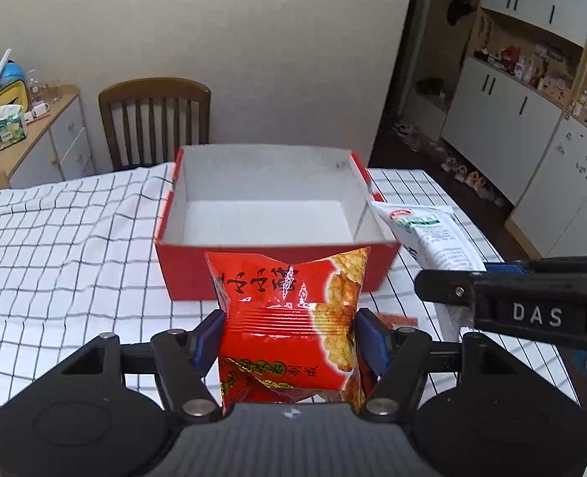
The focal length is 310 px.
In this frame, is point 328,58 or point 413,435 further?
point 328,58

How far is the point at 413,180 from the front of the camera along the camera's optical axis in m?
0.67

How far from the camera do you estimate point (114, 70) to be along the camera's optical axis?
883mm

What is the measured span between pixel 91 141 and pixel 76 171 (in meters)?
0.21

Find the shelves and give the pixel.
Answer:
[545, 71]

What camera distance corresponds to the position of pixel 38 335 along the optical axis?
29.3cm

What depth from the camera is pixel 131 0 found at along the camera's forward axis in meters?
0.72

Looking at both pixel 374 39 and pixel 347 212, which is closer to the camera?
pixel 347 212

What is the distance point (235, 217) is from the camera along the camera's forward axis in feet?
1.64

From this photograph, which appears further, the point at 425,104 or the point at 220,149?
the point at 425,104

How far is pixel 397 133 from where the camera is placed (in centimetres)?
268.1

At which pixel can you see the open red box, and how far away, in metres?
[270,213], 0.518 metres

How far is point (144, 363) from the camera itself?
0.09 meters

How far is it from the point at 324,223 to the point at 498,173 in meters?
2.08

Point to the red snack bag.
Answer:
(290, 321)

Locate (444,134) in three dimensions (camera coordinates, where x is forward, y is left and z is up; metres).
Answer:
(2.408, -1.327, 0.917)

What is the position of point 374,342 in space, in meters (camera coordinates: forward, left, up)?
(0.110, -0.030, -0.039)

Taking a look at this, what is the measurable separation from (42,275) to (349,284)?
1.513 feet

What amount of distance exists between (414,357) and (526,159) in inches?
89.23

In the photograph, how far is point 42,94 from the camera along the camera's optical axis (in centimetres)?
74.8
